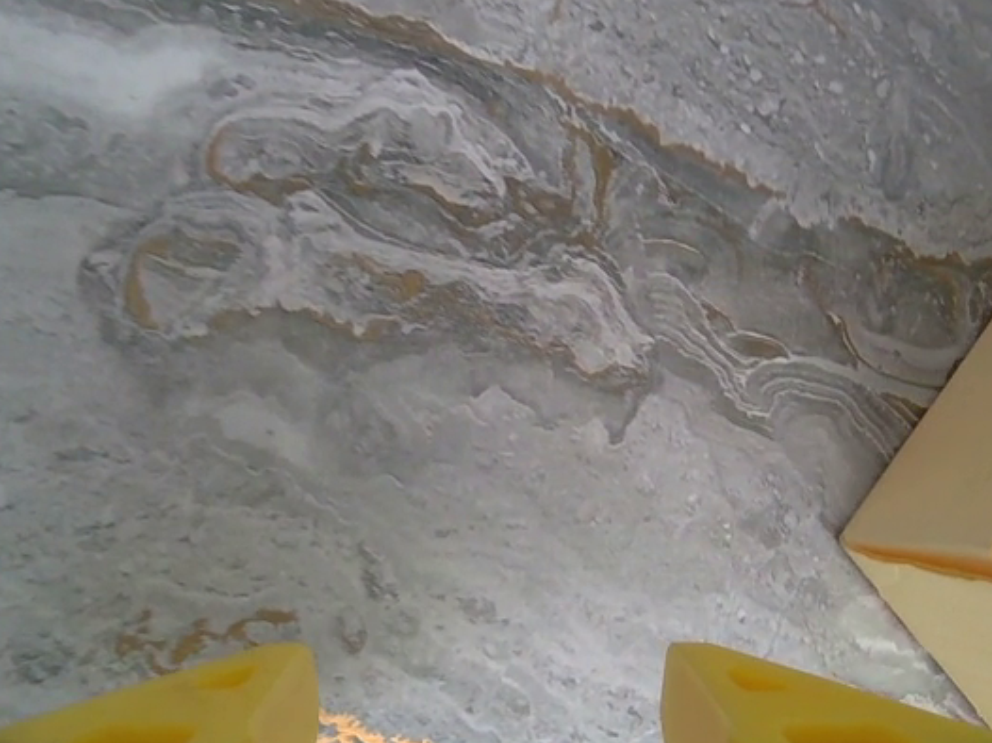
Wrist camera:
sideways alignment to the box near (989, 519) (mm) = 96 to the right
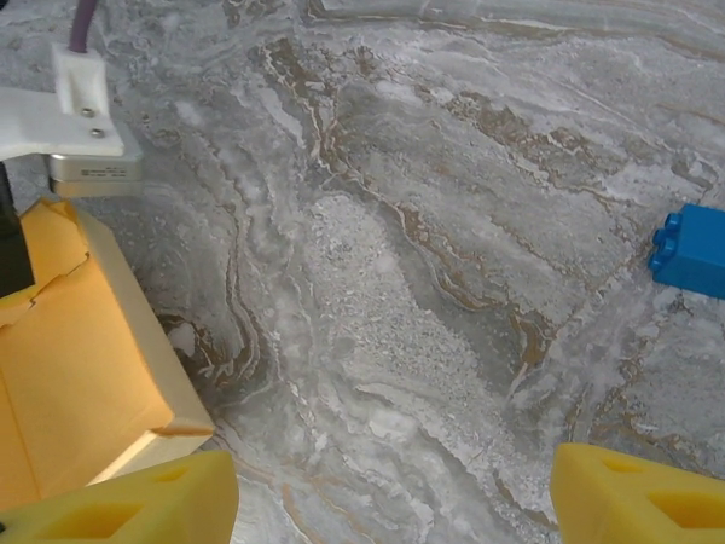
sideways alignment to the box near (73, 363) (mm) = 166 to the left
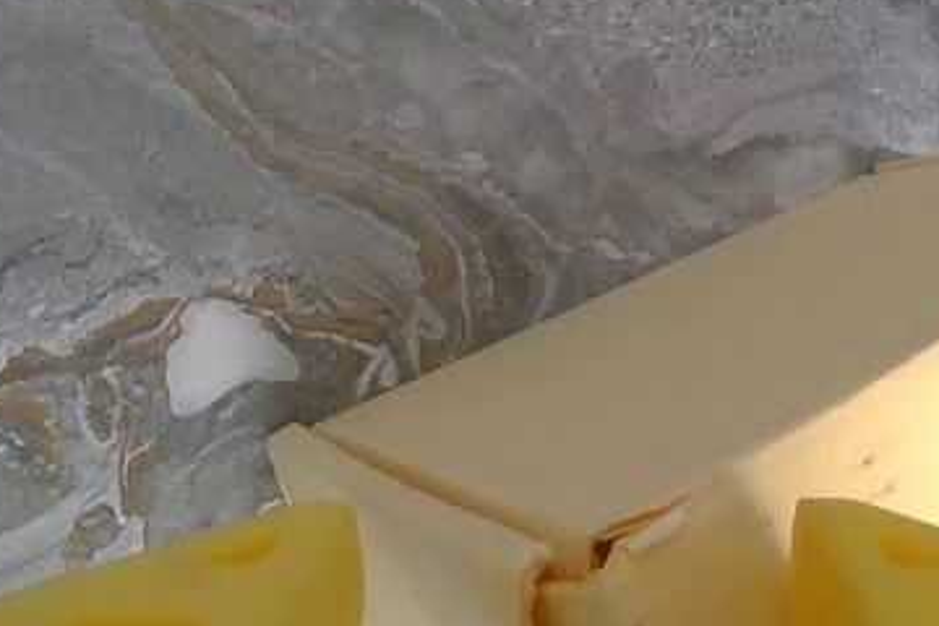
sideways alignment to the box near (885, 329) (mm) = 38 to the right
